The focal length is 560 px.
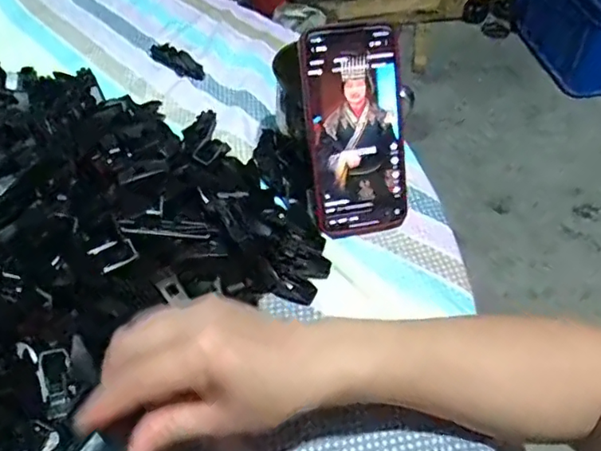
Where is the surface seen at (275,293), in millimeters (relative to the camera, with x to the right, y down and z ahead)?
(-18, 50, 408)

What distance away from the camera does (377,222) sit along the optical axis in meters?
0.452

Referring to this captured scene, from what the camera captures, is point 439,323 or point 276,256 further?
point 276,256

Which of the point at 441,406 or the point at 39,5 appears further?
the point at 39,5

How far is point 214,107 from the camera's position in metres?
0.567

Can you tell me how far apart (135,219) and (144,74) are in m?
0.267

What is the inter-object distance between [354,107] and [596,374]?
0.805 ft

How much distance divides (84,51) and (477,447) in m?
0.584

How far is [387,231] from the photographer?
456 millimetres

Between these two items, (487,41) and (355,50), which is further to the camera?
(487,41)

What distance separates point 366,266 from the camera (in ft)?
1.420

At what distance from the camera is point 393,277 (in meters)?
0.431

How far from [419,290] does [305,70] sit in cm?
18.7

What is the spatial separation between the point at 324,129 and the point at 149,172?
141 mm

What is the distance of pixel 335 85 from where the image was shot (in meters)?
0.424

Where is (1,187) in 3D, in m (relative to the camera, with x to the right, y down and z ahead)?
(-0.212, -0.027, 0.394)

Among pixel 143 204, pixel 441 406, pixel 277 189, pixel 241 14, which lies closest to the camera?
pixel 441 406

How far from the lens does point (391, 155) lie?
0.445 meters

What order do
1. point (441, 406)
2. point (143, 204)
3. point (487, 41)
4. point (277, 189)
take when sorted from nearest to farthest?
point (441, 406) < point (143, 204) < point (277, 189) < point (487, 41)

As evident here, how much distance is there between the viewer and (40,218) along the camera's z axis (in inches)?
15.27

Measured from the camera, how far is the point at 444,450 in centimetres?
33.9

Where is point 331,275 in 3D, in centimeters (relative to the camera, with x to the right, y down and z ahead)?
(2.4, 3.8, 42.4)

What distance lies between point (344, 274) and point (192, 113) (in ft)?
0.810
